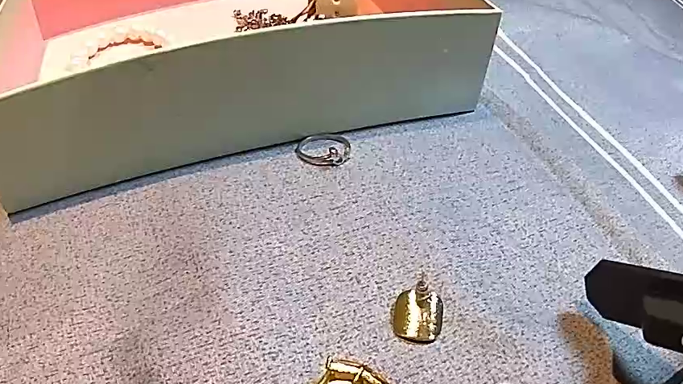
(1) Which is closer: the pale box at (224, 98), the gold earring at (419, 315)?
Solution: the gold earring
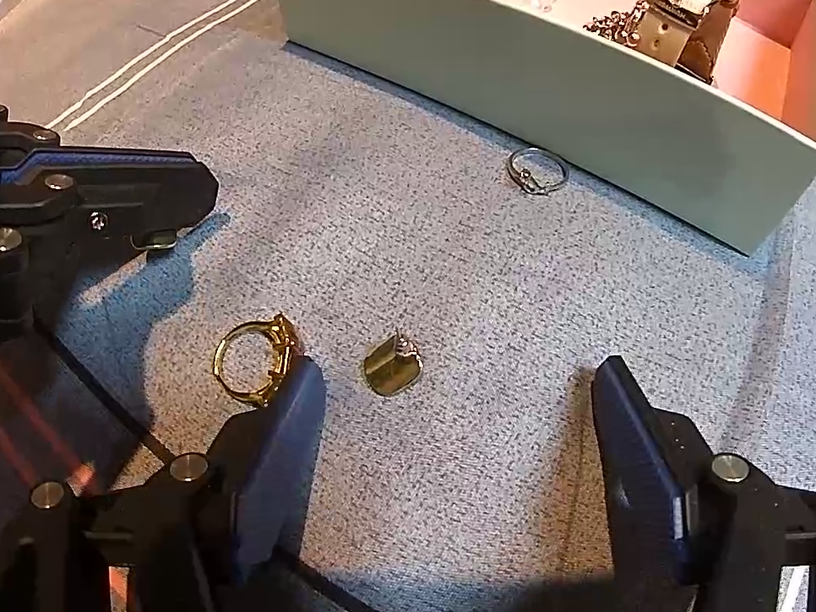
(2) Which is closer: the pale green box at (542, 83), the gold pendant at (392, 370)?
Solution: the gold pendant
